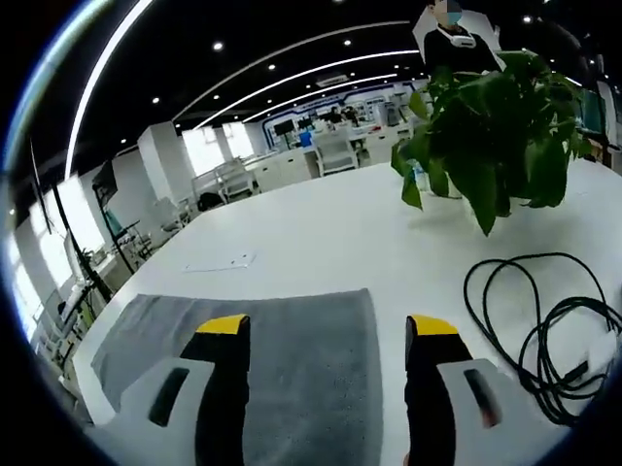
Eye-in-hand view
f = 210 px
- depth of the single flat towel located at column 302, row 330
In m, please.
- 0.245 m
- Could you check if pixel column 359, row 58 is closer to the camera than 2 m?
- no
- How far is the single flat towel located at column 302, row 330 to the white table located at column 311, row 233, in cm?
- 26.3 cm
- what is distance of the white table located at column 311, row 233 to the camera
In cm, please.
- 47.8 cm
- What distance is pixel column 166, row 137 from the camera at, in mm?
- 3375 mm
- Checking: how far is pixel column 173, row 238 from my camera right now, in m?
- 0.880 m
